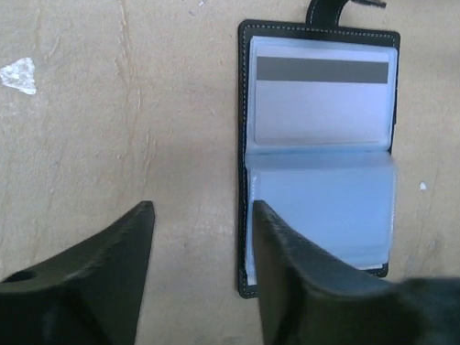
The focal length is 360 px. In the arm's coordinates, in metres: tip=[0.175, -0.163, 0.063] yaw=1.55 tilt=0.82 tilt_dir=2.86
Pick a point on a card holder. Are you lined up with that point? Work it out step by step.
Card holder: at (318, 86)
Where the gripper would land if it went straight down: (181, 189)
Gap right in the picture ≈ 0.077 m
Gap up in the picture ≈ 0.058 m
Picture right, in the arm's axes = (cos(yaw), sin(yaw)) = (cos(1.55), sin(1.55)) = (0.021, 1.000)
Picture up, in the arm's axes = (-sin(yaw), cos(yaw)) = (-1.000, 0.021)
Move = gap right × picture right + gap up × picture up = 0.077 × (0.021, 1.000) + 0.058 × (-1.000, 0.021) = (-0.056, 0.078) m
New position = tip + move = (0.175, -0.163) + (-0.056, 0.078) = (0.119, -0.085) m
Length of the move = √((-0.056)² + 0.078²) = 0.096 m
Lined up (within 0.02 m)? 0.096 ≥ 0.02, so no
